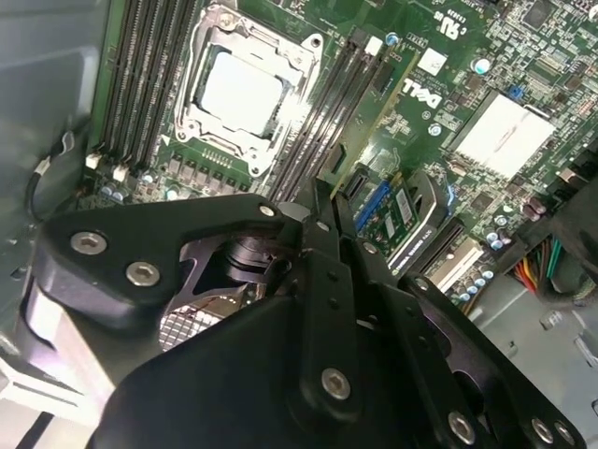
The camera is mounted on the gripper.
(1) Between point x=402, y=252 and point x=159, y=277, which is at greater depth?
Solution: Point x=402, y=252
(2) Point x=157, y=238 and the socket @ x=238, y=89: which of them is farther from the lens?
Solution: The socket @ x=238, y=89
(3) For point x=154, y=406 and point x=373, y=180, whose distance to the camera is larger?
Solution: Point x=373, y=180
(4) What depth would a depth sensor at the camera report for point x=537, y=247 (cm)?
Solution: 25.4 cm
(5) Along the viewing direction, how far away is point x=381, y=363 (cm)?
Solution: 8.2 cm
